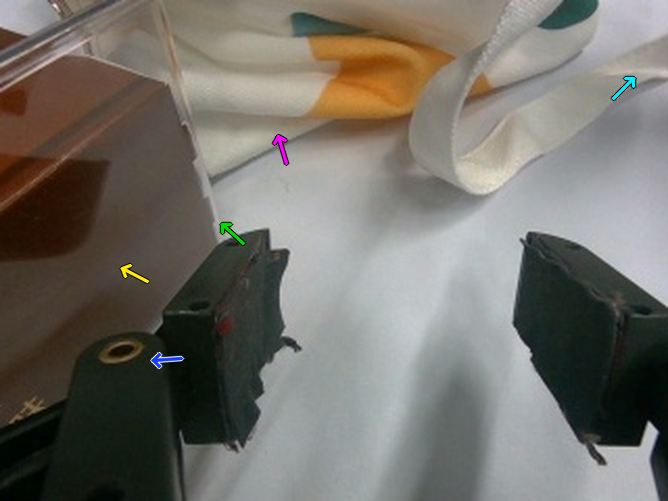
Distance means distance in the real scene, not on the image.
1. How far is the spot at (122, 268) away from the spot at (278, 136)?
The distance is about 8.0 cm.
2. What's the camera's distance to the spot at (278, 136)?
Roughly 16.4 cm from the viewpoint.
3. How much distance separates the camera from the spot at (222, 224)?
It's roughly 14.9 cm from the lens.
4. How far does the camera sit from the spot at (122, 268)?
Approximately 10.4 cm.
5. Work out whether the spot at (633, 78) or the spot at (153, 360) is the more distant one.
The spot at (633, 78).
